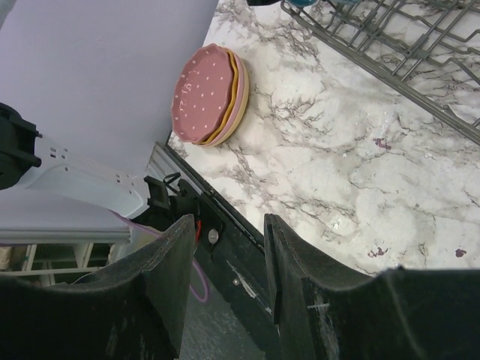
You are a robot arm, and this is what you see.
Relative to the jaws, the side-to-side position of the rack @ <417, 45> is 21 cm to the right.
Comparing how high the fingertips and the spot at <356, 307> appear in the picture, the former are higher.
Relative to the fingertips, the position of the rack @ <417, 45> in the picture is higher.
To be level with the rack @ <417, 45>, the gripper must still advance 26 cm.
